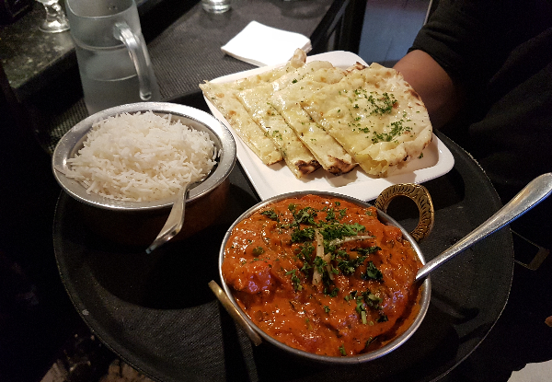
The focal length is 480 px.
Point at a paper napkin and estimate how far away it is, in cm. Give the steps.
Position in the image: (265, 44)
Edges: (221, 48), (310, 43)
Size in pixels = sqrt((310 - 221)**2 + (48 - 43)**2) = 89 px
Physical size ~ 12.9 cm
Distance = focal length * physical size / size in pixels = 480 * 12.9 / 89 = 69.6 cm
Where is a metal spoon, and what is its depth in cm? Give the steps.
Position in the image: (174, 217)
Edges: (149, 253), (207, 174)
Size in pixels = sqrt((207 - 149)**2 + (253 - 174)**2) = 98 px
Physical size ~ 7.0 cm
Distance = focal length * physical size / size in pixels = 480 * 7.0 / 98 = 34.3 cm
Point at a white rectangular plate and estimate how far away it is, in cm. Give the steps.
Position in the image: (323, 179)
Edges: (212, 114), (448, 171)
Size in pixels = sqrt((448 - 212)**2 + (171 - 114)**2) = 243 px
Physical size ~ 24.4 cm
Distance = focal length * physical size / size in pixels = 480 * 24.4 / 243 = 48.2 cm
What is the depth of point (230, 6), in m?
0.808
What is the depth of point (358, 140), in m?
0.515
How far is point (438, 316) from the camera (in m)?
0.380
